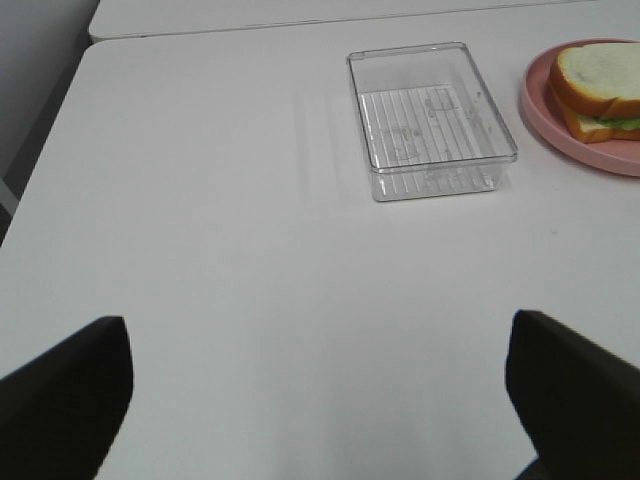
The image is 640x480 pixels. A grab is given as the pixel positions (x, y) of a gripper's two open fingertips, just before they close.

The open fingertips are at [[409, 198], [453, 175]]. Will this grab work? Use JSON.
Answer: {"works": false, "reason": "slips"}

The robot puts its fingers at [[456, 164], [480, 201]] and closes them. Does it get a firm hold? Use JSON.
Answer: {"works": true}

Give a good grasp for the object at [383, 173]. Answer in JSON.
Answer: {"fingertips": [[455, 113], [505, 106]]}

